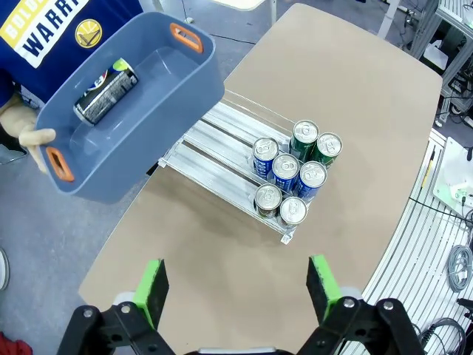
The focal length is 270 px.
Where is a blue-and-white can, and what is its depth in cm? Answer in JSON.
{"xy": [312, 174], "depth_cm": 48.2}
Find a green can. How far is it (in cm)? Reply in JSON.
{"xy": [329, 146], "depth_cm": 49.7}
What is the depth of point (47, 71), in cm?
44.2
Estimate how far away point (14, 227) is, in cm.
160.6
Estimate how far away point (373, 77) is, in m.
0.691
